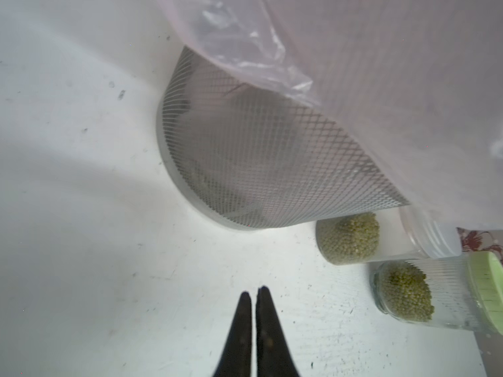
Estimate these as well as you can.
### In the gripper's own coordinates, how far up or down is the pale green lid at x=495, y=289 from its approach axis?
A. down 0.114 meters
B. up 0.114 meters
A

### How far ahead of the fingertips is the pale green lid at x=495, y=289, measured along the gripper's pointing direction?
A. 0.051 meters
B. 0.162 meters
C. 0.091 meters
C

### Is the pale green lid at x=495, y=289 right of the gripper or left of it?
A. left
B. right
B

